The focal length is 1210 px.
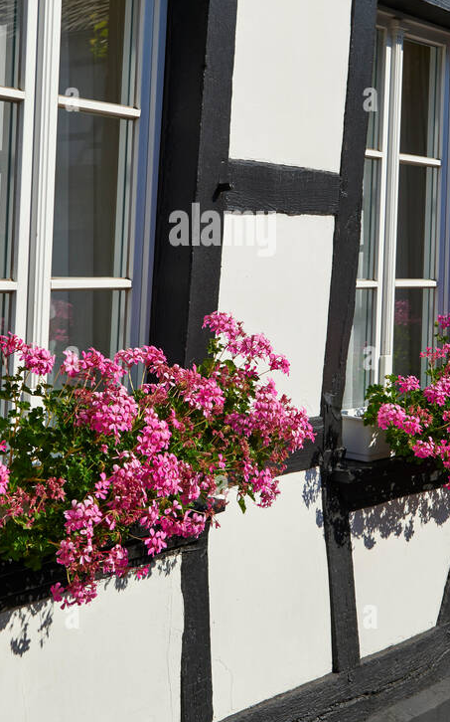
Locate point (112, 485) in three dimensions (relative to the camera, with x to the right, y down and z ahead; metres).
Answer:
(-0.25, 0.27, 2.69)

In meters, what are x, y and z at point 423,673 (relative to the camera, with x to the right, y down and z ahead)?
(0.72, 1.12, 4.46)

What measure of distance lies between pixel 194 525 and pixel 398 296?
6.28ft

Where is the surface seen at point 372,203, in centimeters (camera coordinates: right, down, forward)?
(53, -57, 434)

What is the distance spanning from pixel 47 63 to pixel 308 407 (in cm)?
142

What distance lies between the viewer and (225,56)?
3320 millimetres

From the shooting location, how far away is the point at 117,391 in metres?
2.80

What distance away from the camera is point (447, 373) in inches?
165

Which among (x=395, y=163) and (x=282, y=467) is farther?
(x=395, y=163)

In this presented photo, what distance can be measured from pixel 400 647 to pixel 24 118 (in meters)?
2.38

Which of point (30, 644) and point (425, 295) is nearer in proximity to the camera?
point (30, 644)

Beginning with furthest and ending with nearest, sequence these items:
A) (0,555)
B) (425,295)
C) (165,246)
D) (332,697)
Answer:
(425,295) → (332,697) → (165,246) → (0,555)

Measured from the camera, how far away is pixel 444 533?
460 centimetres

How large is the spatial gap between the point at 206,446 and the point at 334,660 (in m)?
1.28

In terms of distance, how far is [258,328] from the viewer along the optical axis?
358 centimetres

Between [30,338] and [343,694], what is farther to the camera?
[343,694]

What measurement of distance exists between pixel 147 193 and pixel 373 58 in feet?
3.65

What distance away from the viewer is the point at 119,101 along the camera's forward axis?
10.8 ft

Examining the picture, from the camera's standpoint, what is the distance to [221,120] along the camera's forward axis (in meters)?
3.33

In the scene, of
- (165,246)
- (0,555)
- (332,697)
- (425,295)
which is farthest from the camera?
(425,295)

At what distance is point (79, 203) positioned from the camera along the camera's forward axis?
320 centimetres

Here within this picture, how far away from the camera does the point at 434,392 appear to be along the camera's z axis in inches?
159

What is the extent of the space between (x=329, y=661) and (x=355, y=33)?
6.64ft
